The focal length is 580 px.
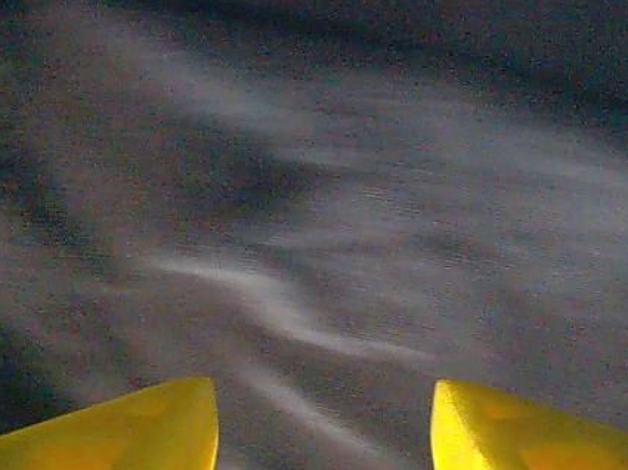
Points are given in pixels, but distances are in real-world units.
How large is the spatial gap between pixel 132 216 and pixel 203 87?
33 millimetres

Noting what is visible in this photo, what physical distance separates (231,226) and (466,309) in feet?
0.20

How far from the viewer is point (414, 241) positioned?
132 mm

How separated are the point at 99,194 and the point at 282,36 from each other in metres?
0.05

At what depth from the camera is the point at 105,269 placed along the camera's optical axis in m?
0.13

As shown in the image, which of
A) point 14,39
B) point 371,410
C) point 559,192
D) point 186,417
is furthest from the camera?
point 371,410

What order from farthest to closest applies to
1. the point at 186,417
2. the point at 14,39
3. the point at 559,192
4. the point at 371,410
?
the point at 371,410 > the point at 559,192 > the point at 14,39 > the point at 186,417

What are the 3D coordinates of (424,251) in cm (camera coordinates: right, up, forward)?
(2.6, -0.4, 13.4)

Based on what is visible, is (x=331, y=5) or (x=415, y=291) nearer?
(x=331, y=5)

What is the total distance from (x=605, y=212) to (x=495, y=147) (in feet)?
0.11

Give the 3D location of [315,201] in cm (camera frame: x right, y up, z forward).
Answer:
(0.0, 0.7, 12.6)

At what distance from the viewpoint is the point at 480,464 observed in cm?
7.0

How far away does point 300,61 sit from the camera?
11.2 centimetres

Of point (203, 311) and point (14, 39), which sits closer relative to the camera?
point (14, 39)

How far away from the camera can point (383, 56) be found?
0.11 meters

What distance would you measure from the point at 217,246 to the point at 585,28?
0.09m

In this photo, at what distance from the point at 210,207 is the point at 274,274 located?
0.02 m

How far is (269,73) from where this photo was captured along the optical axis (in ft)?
0.37

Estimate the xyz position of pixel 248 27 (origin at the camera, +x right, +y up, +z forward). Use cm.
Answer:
(-1.3, 4.0, 10.9)

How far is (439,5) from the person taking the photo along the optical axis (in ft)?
0.36

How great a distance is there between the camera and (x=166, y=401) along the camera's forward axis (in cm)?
8.2

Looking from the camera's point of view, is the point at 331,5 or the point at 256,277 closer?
the point at 331,5

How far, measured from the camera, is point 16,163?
0.12m
